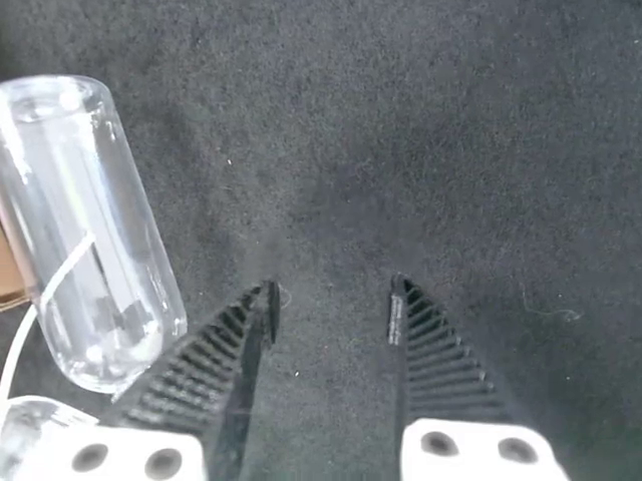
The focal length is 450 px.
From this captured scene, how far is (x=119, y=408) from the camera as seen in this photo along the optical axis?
85mm

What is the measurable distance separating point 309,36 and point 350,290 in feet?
0.296

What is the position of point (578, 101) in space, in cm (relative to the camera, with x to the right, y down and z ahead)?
(9.0, -4.6, 15.6)

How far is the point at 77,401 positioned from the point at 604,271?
0.648ft

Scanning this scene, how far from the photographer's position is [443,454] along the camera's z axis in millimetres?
75

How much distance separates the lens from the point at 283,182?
0.532 feet

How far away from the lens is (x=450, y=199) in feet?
0.526

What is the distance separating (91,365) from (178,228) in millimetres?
52

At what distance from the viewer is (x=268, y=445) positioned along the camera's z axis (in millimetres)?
171

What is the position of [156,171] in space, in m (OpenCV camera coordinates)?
(-0.057, -0.023, 0.163)

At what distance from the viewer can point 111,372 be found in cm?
14.7

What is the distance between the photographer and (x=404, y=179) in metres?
0.161

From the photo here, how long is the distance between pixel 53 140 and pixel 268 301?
8.4 cm

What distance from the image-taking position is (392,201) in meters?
0.161

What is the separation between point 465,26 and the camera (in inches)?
6.13

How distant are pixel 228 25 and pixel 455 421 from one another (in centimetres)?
14.2

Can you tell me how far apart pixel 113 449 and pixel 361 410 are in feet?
0.364

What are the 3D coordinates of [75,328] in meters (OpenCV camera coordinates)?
(-0.076, 0.029, 0.144)
